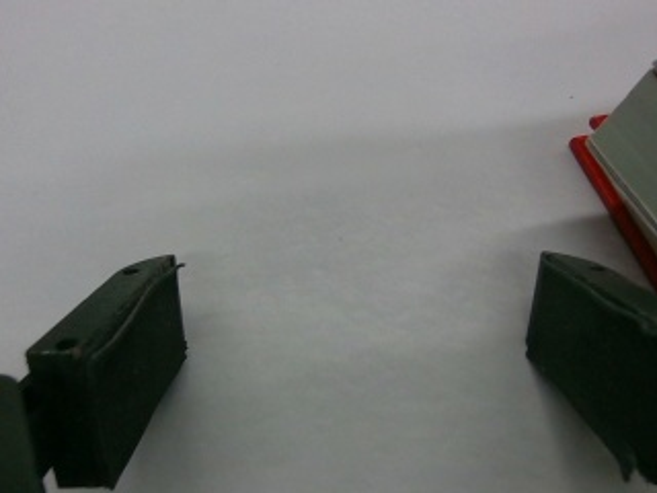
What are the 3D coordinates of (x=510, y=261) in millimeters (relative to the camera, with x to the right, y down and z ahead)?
(45, 4, 111)

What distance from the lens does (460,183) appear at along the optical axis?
0.403 ft

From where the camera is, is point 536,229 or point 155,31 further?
point 155,31

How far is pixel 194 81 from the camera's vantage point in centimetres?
14.5

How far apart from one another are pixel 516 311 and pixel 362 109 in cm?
7.4

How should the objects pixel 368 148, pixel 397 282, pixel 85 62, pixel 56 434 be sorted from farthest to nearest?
pixel 85 62 → pixel 368 148 → pixel 397 282 → pixel 56 434

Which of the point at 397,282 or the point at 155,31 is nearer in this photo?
the point at 397,282

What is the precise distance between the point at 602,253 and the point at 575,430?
4.5cm

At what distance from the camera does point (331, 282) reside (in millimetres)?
109

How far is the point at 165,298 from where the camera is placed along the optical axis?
81 millimetres

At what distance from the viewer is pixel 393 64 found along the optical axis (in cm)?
14.7

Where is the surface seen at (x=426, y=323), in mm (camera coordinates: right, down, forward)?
(23, 18, 104)

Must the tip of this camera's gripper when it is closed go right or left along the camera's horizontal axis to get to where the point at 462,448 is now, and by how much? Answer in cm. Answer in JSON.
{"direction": "right", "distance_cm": 2.0}

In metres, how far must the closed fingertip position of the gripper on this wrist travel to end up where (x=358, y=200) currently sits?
0.021

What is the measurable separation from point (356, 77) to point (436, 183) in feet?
0.157

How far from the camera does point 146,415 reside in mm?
73

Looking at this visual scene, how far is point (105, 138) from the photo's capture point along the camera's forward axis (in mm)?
133

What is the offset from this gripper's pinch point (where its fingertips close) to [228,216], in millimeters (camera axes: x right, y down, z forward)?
(-34, -16, 5)

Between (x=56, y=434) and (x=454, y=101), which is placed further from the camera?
(x=454, y=101)

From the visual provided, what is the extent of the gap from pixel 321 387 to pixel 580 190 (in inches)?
3.43

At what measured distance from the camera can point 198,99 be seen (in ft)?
0.460

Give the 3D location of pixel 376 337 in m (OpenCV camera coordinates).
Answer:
(0.011, 0.021, 0.102)

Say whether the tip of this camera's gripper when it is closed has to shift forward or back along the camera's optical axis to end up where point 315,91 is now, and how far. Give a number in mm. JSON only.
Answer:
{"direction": "forward", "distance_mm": 28}

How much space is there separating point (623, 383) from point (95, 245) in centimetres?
11.7

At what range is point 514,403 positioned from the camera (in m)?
0.095

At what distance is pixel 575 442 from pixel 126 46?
17.5cm

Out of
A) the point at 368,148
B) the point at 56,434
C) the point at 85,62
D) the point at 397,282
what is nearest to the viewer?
the point at 56,434
